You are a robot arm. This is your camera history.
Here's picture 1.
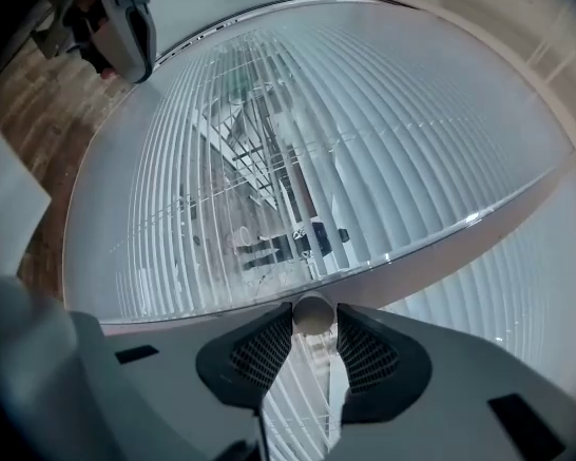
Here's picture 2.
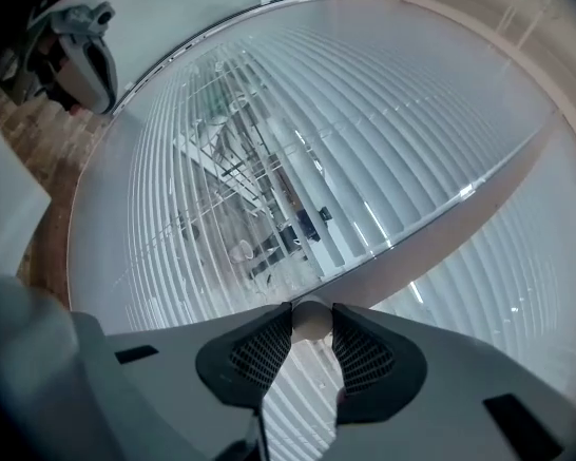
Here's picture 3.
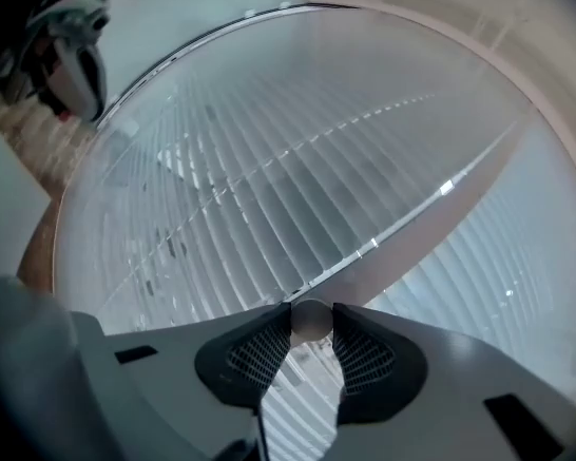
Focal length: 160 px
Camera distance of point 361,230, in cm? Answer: Approximately 13 centimetres
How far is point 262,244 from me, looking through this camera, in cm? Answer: Approximately 15 centimetres
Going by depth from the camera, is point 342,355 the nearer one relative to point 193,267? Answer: Yep
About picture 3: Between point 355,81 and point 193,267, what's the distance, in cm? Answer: Approximately 35 centimetres
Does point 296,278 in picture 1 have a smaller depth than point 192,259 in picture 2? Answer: Yep
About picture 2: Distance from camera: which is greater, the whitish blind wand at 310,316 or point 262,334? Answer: The whitish blind wand at 310,316
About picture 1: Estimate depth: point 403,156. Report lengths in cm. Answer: Approximately 14 centimetres
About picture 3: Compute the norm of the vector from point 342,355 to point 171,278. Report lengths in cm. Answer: Approximately 19 centimetres
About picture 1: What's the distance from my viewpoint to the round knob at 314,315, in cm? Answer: Approximately 11 centimetres
